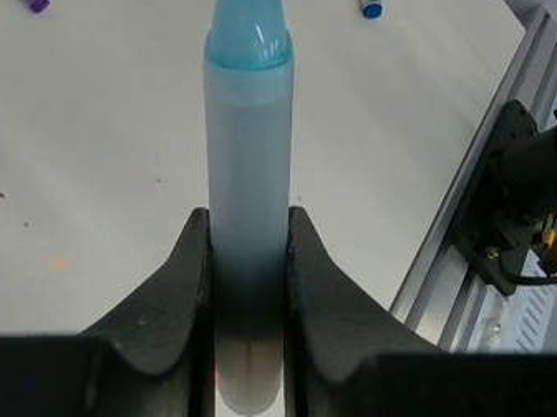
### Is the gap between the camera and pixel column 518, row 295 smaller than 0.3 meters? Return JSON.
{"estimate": false}

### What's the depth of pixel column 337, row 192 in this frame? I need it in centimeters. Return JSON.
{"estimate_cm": 42.7}

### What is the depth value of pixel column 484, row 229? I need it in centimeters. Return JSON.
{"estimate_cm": 49.9}

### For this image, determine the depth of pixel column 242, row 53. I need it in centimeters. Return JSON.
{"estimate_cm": 9.3}

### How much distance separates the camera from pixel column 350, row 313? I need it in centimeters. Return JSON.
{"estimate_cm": 9.1}

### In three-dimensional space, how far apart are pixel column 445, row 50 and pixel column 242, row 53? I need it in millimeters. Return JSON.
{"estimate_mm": 522}

